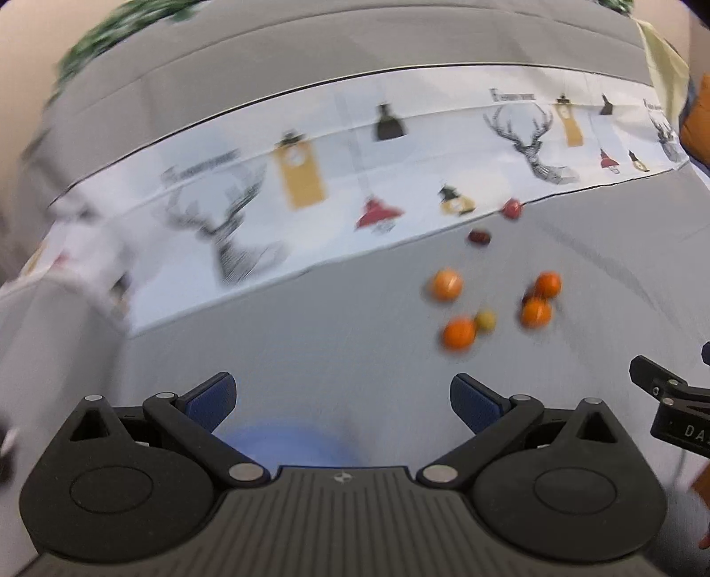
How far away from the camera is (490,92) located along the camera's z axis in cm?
50.6

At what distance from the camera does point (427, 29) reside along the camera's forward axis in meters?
0.43

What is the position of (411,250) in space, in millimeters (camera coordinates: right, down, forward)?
(97, -66, 479)

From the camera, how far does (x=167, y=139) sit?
440 millimetres

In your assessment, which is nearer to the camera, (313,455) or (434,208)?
(313,455)

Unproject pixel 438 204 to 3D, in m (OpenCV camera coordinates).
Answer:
(0.157, -0.155, 0.532)

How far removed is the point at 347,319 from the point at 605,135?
0.80 meters

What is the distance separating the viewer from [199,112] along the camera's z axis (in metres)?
0.44

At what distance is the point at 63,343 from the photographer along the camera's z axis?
11.39 inches

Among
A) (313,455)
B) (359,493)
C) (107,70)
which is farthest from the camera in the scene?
(107,70)

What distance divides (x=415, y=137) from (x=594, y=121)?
511 mm

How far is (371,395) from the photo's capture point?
13.45 inches

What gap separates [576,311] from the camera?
1.169 feet

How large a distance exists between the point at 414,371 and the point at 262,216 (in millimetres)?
348

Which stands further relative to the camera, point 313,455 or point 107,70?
point 107,70

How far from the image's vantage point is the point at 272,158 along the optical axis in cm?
50.0

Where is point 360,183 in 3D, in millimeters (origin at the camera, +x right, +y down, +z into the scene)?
(25, -191, 536)

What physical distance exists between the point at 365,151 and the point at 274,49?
237 millimetres

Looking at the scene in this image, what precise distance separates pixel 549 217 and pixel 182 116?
637mm

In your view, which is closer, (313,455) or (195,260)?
(313,455)

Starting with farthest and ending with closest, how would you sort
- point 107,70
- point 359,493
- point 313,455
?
point 107,70, point 313,455, point 359,493

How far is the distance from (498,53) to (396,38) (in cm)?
22.0

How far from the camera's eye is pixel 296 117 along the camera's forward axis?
1.569 feet
